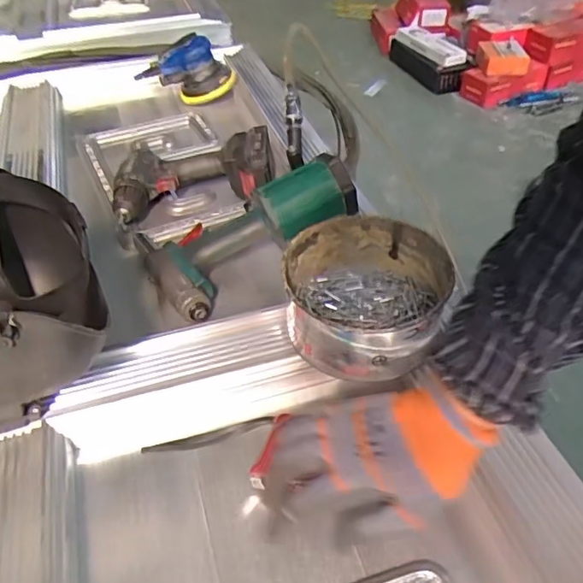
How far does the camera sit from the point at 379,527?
40.7cm

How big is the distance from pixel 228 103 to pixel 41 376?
0.770m

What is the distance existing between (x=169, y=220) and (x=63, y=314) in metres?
0.402

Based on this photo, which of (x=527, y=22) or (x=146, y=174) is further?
(x=527, y=22)

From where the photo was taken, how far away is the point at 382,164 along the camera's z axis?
2.017 m

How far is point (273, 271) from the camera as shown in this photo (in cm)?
77.6

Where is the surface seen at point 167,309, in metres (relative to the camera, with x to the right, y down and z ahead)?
(-0.152, 0.023, 0.699)

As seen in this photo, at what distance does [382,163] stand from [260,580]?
1.744 metres

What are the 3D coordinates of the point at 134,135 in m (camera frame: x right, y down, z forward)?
(-0.272, -0.271, 0.984)

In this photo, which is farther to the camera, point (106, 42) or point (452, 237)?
point (452, 237)

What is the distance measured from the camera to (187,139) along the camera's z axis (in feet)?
3.300

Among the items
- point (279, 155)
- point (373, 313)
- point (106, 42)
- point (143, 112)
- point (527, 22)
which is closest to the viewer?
point (373, 313)

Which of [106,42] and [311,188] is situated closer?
[311,188]

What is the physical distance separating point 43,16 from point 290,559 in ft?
4.556

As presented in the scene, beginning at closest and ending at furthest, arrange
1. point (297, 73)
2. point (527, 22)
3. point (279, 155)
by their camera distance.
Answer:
point (279, 155) → point (297, 73) → point (527, 22)

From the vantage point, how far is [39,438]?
0.521m

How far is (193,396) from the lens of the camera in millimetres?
562

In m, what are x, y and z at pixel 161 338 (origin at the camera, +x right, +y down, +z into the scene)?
(-0.136, 0.050, 0.594)

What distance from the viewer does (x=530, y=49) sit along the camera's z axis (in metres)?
2.237

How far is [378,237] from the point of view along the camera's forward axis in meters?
0.635

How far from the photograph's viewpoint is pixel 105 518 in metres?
0.497

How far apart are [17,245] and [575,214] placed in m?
0.504

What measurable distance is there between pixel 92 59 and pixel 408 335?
0.961 metres
